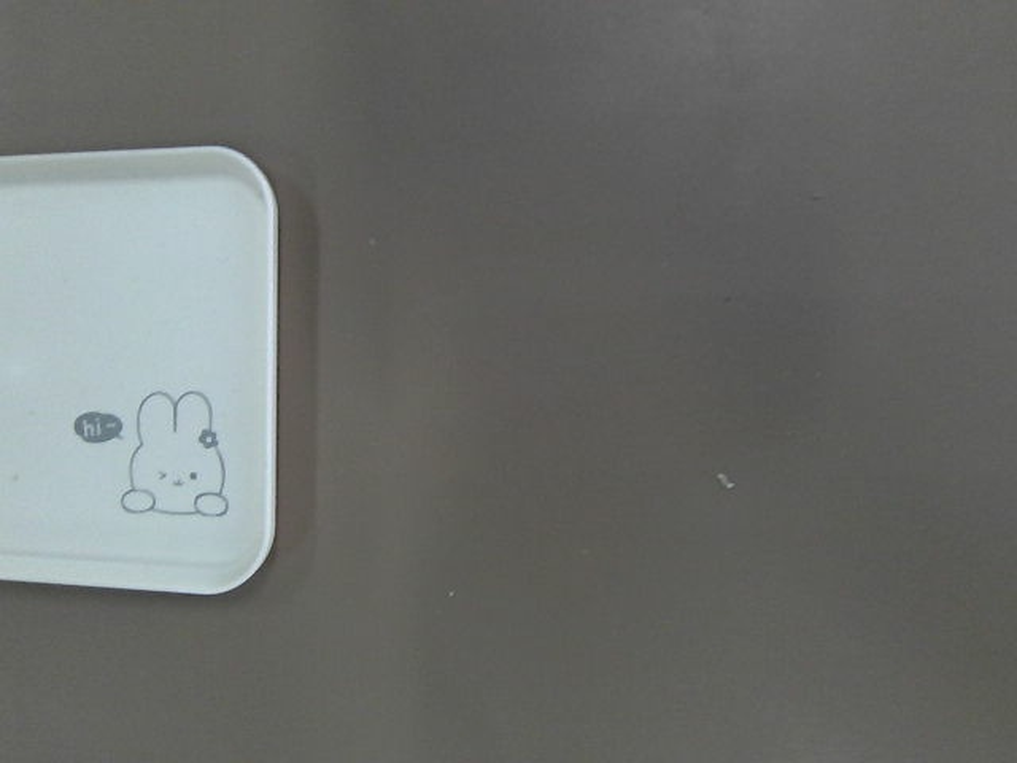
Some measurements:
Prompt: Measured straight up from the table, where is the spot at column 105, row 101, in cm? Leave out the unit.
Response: 0.0

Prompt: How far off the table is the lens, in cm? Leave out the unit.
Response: 34.3

